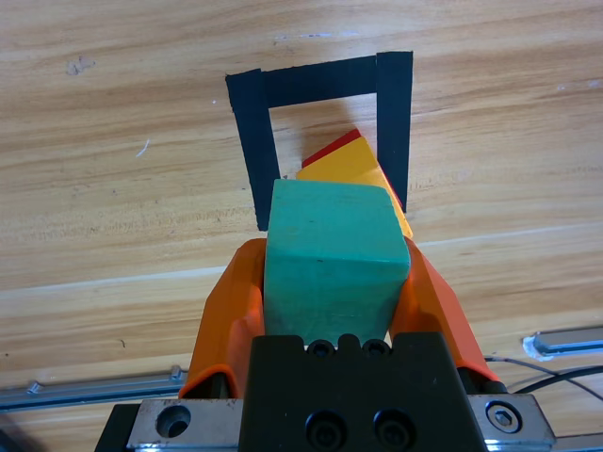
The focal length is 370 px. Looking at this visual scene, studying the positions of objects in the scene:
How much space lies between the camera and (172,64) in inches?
7.82

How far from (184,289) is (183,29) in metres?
0.180

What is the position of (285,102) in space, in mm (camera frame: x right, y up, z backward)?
(-8, 72, -211)

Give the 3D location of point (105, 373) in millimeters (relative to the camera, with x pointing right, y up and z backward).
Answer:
(-179, -133, -338)

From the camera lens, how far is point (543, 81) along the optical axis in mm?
209

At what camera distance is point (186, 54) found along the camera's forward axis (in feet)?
0.644

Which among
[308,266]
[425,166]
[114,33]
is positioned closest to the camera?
[308,266]

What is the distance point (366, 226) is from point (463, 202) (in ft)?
0.533

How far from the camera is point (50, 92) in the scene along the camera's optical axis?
205 millimetres

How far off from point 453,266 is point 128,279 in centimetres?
24.7

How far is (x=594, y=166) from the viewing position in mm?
239

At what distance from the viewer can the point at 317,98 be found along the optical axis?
21.1 cm

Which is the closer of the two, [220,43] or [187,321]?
[220,43]

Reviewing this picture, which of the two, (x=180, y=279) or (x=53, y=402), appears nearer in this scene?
(x=180, y=279)

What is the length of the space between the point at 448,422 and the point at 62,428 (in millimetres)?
458

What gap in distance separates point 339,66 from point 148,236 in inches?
6.64

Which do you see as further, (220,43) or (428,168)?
(428,168)

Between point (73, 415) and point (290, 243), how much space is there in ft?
1.298

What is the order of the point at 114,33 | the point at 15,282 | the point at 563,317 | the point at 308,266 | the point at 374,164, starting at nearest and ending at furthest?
the point at 308,266 < the point at 374,164 < the point at 114,33 < the point at 15,282 < the point at 563,317

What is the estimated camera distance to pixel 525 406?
7.6cm

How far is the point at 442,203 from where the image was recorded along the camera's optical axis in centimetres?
25.1

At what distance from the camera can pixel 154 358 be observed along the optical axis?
0.328 metres

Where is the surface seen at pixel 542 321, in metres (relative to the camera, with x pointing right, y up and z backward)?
(0.210, -0.081, -0.319)
